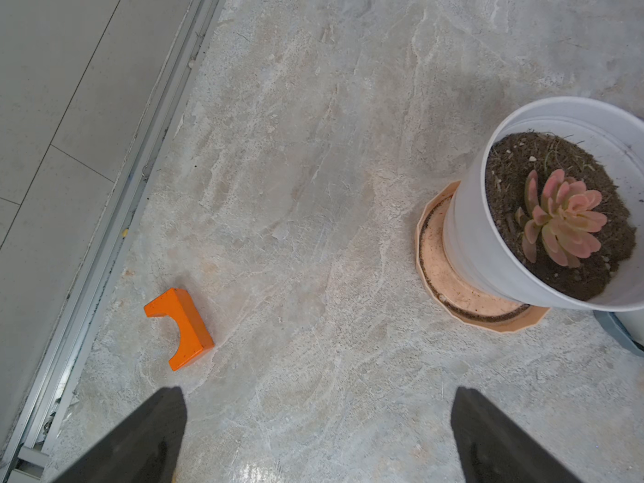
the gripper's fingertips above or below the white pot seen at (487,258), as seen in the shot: below
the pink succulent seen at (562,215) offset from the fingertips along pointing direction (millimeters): 124
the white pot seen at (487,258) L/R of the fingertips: right
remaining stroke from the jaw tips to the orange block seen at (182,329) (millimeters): 134
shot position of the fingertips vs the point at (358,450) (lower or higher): higher
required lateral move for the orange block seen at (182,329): left
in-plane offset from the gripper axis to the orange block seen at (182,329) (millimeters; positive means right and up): -115, -104
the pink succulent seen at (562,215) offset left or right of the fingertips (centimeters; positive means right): +16.3
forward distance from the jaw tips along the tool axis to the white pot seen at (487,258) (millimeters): 111
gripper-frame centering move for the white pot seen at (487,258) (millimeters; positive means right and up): +112, -24
